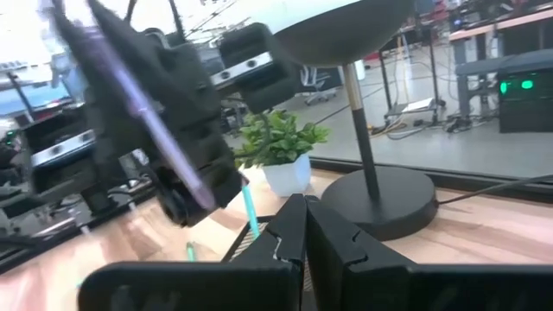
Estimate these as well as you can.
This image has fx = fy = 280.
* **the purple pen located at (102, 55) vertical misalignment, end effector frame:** 5 cm up
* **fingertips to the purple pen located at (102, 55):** 12 cm
